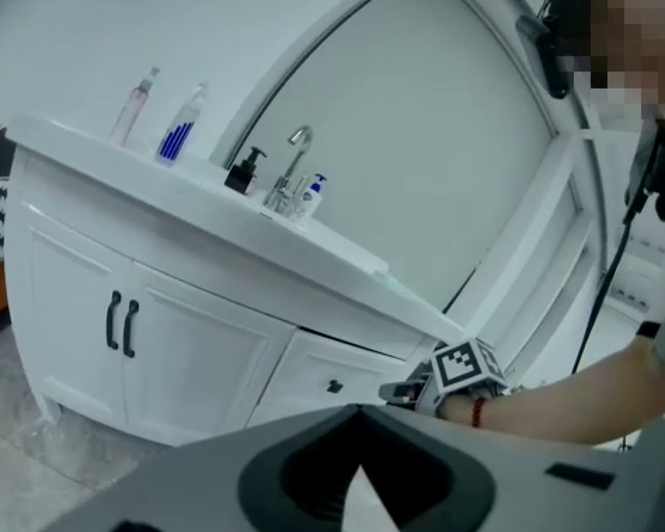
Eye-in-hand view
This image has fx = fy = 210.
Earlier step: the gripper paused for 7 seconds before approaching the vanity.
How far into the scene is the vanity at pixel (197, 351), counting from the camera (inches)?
13.4

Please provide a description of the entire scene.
The photo shows a tilted view of a white bathroom vanity with cabinet doors, dark handles and several bottles near a faucet on its counter. A large mirror stands behind the counter, and part of a gripper fills the bottom of the view. On the right, a person's arm extends towards the vanity, with a device bearing a black-and-white square marker near the hand.

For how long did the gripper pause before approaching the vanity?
The gripper paused for 7 seconds.

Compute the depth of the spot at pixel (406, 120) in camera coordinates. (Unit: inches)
36.2

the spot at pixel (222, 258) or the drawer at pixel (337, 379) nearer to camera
spot at pixel (222, 258)

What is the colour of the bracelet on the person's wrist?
Dark red

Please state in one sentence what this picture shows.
The picture shows a white vanity with bottles and a faucet in front of a large mirror, with a person's arm reaching in from the right.

